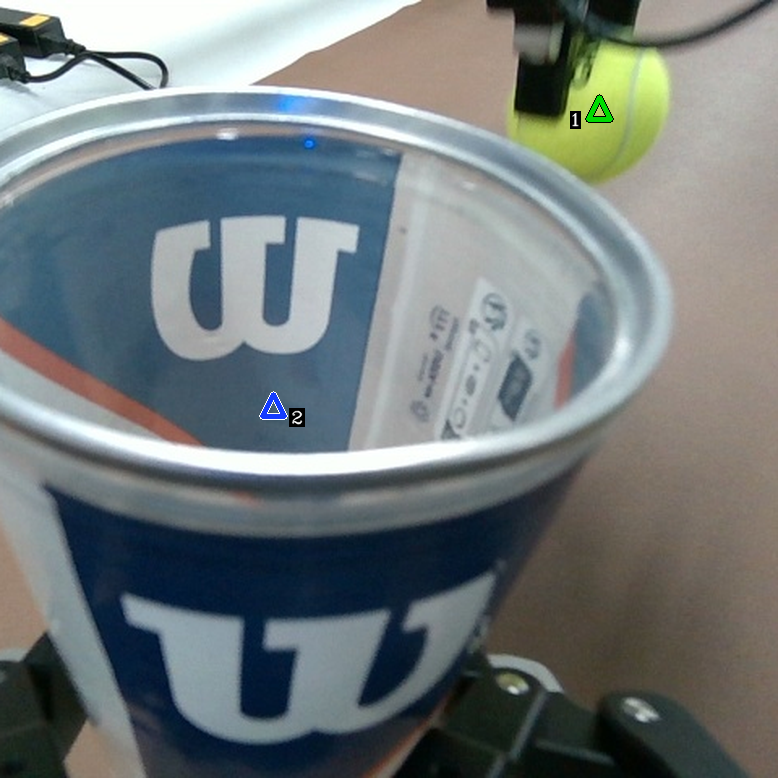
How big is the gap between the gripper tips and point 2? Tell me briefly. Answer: roughly 0.06 m
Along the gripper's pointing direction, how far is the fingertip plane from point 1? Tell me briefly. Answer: Point 1: 0.11 m.
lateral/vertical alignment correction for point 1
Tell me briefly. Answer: 0.13 m right and 0.17 m up, then it's aligned.
